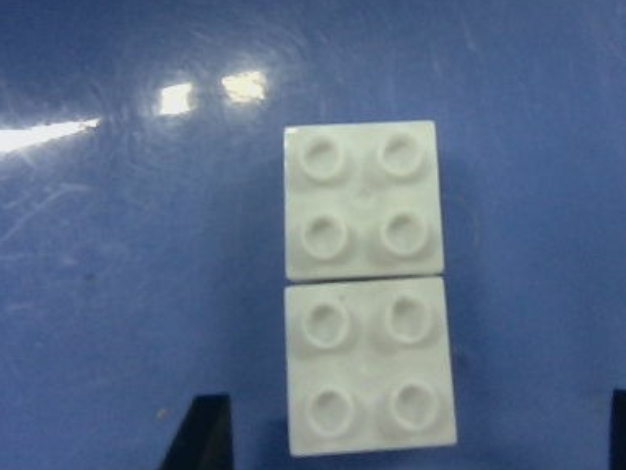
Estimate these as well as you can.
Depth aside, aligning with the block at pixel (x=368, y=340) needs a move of 1.1 cm left and 2.2 cm up.
